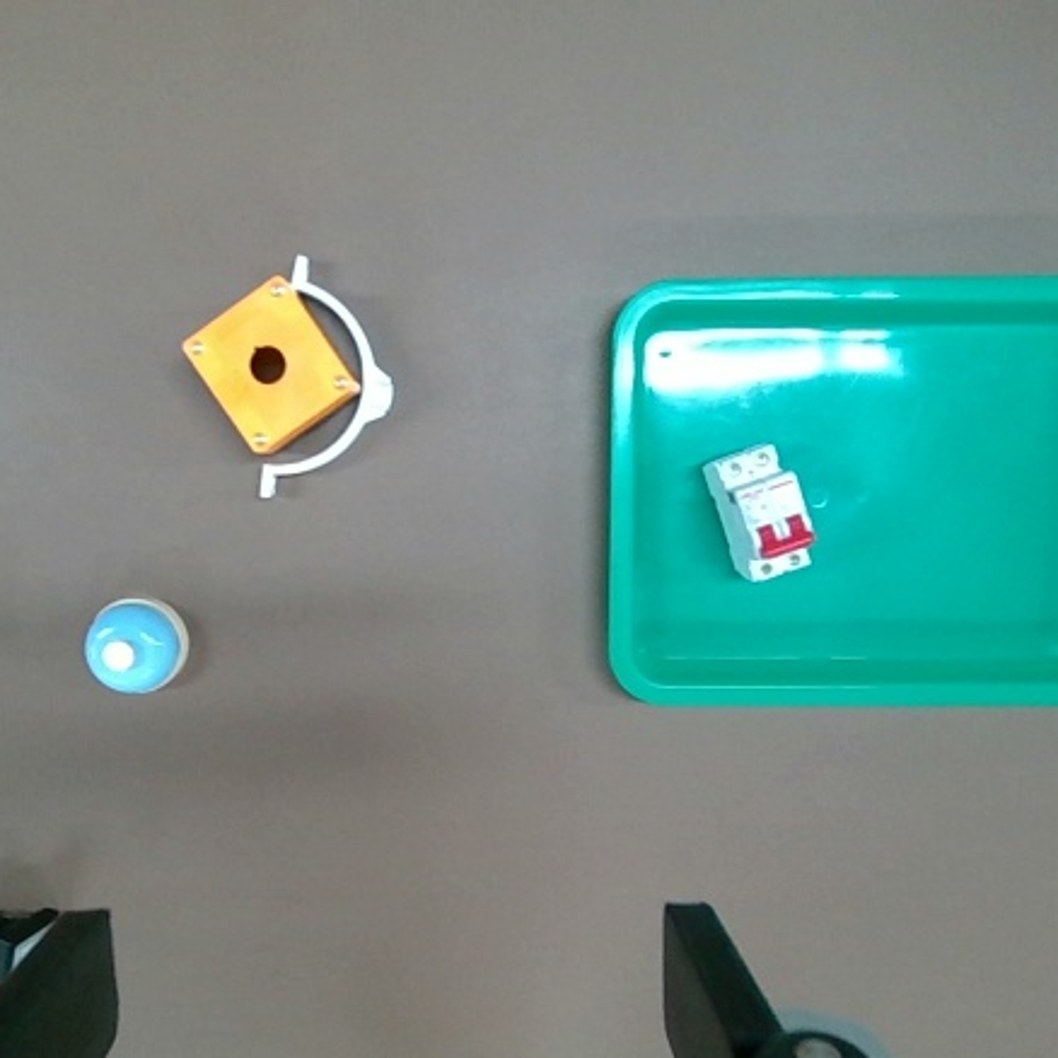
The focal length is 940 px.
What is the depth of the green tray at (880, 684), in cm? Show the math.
Real size ≈ 26.4 cm
Edges: (886, 278), (886, 706)
Size in pixels = 706 - 278 = 428 px
Distance from the camera = focal length * real size / size in pixels = 940 * 26.4 / 428 = 58.0 cm
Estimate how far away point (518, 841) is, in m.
0.641
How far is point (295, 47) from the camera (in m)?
0.575
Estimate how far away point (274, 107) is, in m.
0.581
